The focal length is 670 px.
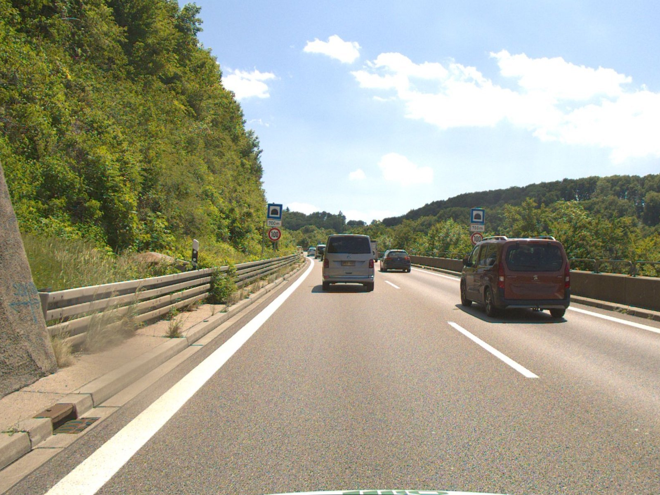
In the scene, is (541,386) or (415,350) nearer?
(541,386)

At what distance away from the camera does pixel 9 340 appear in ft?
21.1

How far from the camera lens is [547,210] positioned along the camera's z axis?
49.9 metres

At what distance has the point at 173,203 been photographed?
24.1 meters

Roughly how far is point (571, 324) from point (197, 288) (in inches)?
315

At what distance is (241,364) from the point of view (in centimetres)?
881

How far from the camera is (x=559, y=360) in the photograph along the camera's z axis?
30.8 feet

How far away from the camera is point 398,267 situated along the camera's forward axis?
43.1 m

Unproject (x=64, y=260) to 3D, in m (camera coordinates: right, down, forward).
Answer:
(-4.12, 0.19, 10.55)

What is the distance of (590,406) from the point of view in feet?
21.0

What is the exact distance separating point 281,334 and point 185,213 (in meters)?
14.3

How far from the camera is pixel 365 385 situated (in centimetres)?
740

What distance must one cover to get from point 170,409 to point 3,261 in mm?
2223

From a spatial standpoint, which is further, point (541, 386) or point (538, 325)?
point (538, 325)

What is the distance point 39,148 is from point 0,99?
1598mm

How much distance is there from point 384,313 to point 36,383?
31.7 ft

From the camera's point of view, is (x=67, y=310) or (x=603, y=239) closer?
(x=67, y=310)

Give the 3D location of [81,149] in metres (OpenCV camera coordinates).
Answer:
(-6.53, -2.46, 17.79)

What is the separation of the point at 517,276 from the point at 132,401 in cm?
977

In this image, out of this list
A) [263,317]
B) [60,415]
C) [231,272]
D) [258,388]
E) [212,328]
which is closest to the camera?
[60,415]

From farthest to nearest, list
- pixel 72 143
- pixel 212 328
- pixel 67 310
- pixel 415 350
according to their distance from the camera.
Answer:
pixel 72 143, pixel 212 328, pixel 415 350, pixel 67 310

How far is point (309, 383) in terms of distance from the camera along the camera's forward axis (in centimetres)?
740

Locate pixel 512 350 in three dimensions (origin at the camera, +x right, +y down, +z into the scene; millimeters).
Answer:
(2806, 1511, 10136)
